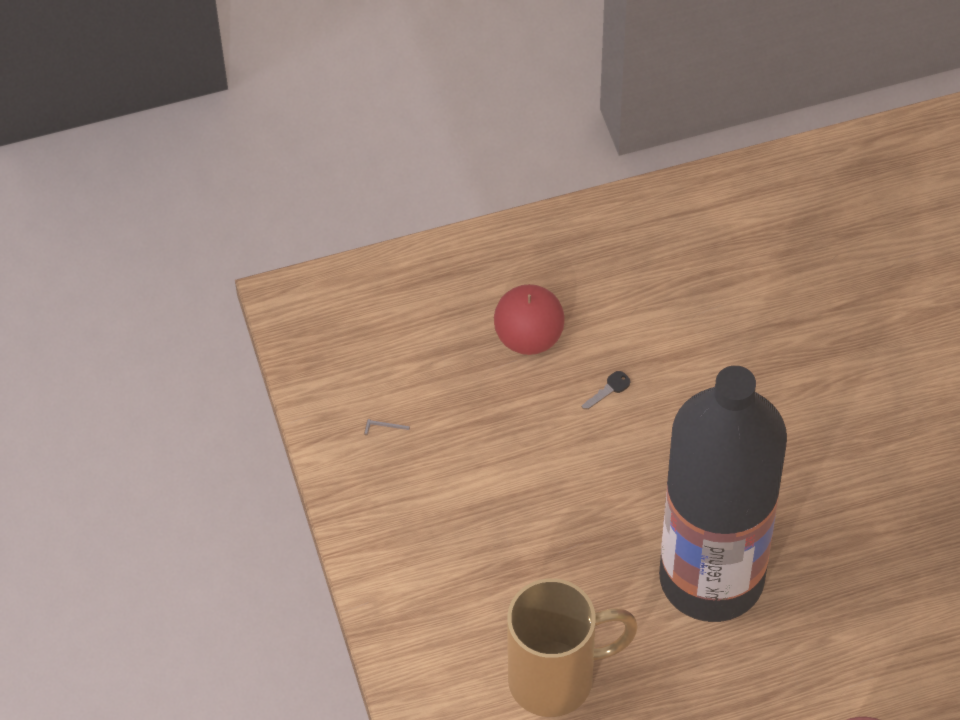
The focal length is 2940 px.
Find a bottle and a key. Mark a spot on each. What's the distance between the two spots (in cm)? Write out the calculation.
Bottle: at (721, 498), depth ~ 223.7 cm
Key: at (609, 388), depth ~ 253.1 cm
Difference in the image plane ~ 10.8 cm
Depth difference = 253.1 - 223.7 = 29.4 cm
Total distance = sqrt(difference in the image plane**2 + depth difference**2) = sqrt(10.8**2 + 29.4**2) = 31.3 cm
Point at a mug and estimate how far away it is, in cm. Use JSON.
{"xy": [557, 631], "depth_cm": 238.9}
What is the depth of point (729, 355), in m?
2.55
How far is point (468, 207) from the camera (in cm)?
376.7
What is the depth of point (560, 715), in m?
2.38
